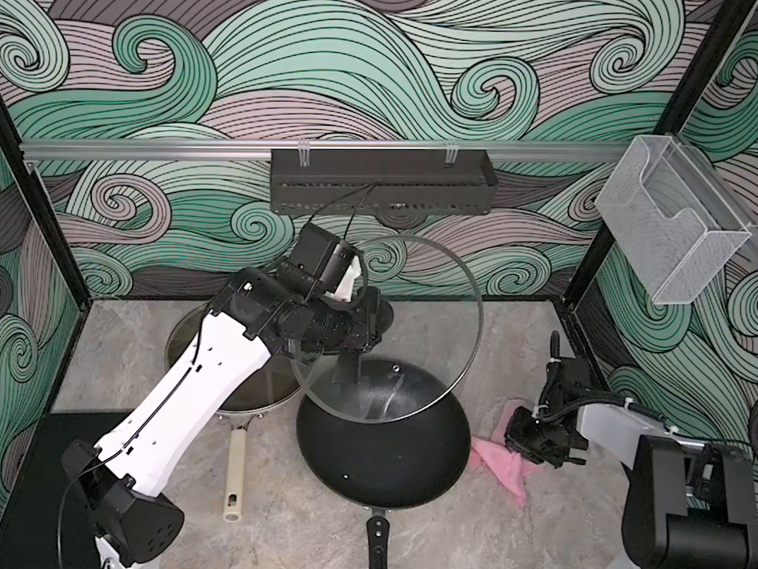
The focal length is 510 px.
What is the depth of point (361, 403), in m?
0.920
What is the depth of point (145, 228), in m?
1.132
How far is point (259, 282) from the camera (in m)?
0.515
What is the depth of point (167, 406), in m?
0.474
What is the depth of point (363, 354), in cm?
65.1
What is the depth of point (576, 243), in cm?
115.6
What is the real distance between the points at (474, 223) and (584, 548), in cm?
66.8
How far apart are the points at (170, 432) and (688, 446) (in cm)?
51.1
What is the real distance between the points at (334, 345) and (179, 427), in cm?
23.4
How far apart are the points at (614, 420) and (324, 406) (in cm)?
37.6
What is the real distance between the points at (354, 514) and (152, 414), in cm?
53.5
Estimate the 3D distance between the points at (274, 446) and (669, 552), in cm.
64.8
